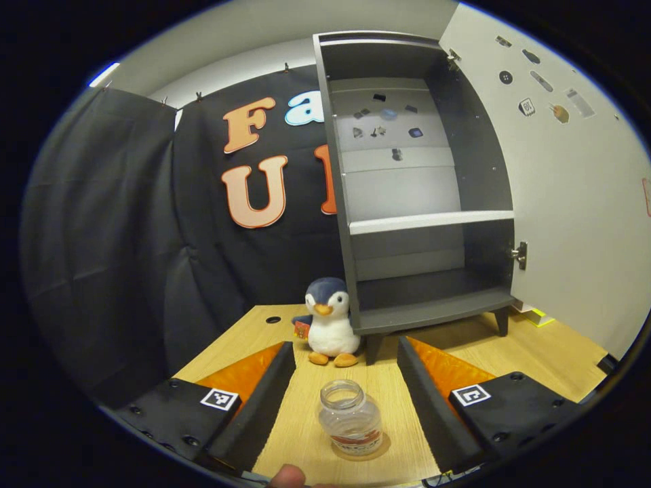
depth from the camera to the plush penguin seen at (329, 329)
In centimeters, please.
Around 45.2 cm
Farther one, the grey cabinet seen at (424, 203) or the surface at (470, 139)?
The grey cabinet seen at (424, 203)
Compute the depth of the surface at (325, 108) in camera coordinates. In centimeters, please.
Around 32.3 cm
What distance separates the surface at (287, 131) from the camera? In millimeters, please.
Around 832 mm
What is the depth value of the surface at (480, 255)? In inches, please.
Around 19.1 in
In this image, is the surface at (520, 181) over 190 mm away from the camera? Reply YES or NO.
YES
